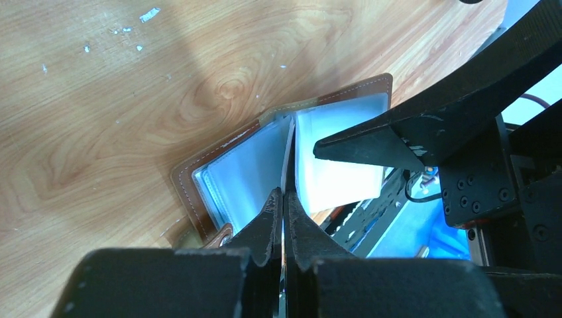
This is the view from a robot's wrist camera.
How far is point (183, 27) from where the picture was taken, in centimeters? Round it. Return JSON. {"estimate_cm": 12}
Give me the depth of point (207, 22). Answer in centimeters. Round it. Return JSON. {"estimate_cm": 13}
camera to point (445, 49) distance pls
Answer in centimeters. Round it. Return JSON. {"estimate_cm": 35}
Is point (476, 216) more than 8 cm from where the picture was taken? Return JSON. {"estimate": true}
